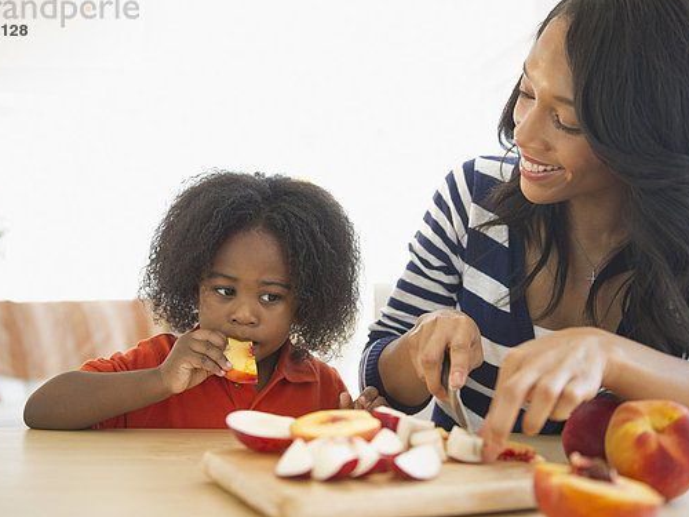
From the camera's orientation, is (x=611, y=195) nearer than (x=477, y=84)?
Yes

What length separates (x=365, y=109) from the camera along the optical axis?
8103 mm

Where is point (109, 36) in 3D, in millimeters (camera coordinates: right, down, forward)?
(-1946, -1837, 6335)

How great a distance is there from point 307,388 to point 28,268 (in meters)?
6.94

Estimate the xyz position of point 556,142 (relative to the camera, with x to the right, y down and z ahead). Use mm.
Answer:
(325, -178, 1173)

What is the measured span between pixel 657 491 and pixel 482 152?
6.56m

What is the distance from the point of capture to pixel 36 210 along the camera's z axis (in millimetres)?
7816

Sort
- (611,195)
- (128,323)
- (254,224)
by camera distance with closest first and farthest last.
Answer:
(611,195) → (254,224) → (128,323)

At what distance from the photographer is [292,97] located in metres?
8.08

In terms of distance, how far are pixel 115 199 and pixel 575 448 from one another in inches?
301

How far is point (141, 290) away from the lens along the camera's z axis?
1790mm

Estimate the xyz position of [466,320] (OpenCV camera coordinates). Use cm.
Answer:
(17, 9, 109)

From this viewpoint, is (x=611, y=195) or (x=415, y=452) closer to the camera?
(x=415, y=452)

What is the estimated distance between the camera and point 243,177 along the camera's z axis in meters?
1.75

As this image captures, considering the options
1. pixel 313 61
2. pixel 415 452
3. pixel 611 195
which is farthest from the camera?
pixel 313 61

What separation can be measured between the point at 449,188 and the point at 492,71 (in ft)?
19.5

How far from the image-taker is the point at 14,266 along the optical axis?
25.4ft

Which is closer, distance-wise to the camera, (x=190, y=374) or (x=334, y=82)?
(x=190, y=374)

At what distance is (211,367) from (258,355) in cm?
18

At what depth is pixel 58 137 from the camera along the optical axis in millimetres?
7961

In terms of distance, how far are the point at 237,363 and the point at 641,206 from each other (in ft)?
2.45

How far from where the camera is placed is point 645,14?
1129 mm

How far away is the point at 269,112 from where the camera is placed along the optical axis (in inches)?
323
